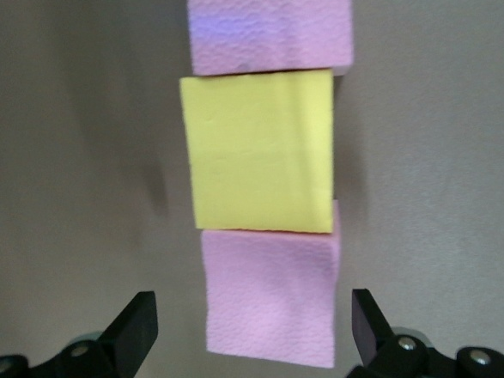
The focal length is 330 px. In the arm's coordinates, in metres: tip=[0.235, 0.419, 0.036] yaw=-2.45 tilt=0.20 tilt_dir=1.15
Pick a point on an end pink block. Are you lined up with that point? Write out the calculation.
End pink block: pixel (270, 305)
Spot straight below the gripper: (254, 294)
Error right in the image ≈ 0.011 m
Error up in the image ≈ 0.007 m (measured parallel to the ground, though from here the point appears below the landing spot)
Image right, in the arm's axes = (cos(yaw), sin(yaw)) = (cos(-2.45), sin(-2.45)) = (-0.770, -0.638)
Image up, in the arm's axes = (-sin(yaw), cos(yaw)) = (0.638, -0.770)
Move = error right · image right + error up · image up = 0.011 · (-0.770, -0.638) + 0.007 · (0.638, -0.770) = (-0.004, -0.012) m
Target = tip + move = (0.235, 0.419) + (-0.004, -0.012) = (0.231, 0.407) m
Length of the move = √((-0.004)² + (-0.012)²) = 0.013 m
Lined up (within 0.02 m)? 0.013 < 0.02, so yes
